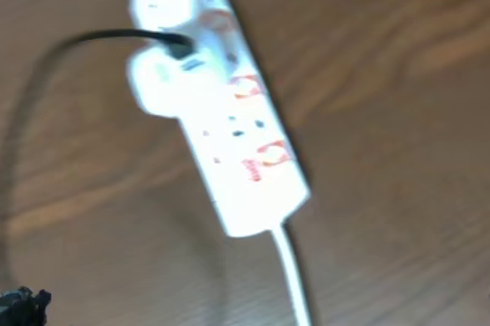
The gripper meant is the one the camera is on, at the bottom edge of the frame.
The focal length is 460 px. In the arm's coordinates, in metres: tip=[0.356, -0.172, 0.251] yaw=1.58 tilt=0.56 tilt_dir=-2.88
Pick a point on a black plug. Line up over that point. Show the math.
Black plug: pixel (168, 38)
Going straight down, the gripper lands at: (309, 229)
Offset right in the image ≈ -0.092 m
Offset up in the image ≈ 0.132 m
Image right, in the arm's axes = (cos(yaw), sin(yaw)) = (cos(1.58), sin(1.58)) = (-0.009, 1.000)
Image up, in the arm's axes = (-sin(yaw), cos(yaw)) = (-1.000, -0.009)
Move = offset right * image right + offset up * image up = -0.092 * (-0.009, 1.000) + 0.132 * (-1.000, -0.009) = (-0.131, -0.093) m
Target = tip + move = (0.356, -0.172) + (-0.131, -0.093) = (0.225, -0.265) m
Distance to move = sqrt((-0.131)^2 + (-0.093)^2) = 0.161 m
Lined up already (within 0.02 m)? 0.161 >= 0.02, so no
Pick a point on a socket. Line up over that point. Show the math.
Socket: pixel (225, 105)
Going straight down, the gripper lands at: (309, 229)
Offset right in the image ≈ -0.060 m
Offset up in the image ≈ 0.093 m
Image right, in the arm's axes = (cos(yaw), sin(yaw)) = (cos(1.58), sin(1.58)) = (-0.009, 1.000)
Image up, in the arm's axes = (-sin(yaw), cos(yaw)) = (-1.000, -0.009)
Move = offset right * image right + offset up * image up = -0.060 * (-0.009, 1.000) + 0.093 * (-1.000, -0.009) = (-0.092, -0.061) m
Target = tip + move = (0.356, -0.172) + (-0.092, -0.061) = (0.264, -0.233) m
Distance to move = sqrt((-0.092)^2 + (-0.061)^2) = 0.110 m
Lined up already (within 0.02 m)? 0.110 >= 0.02, so no
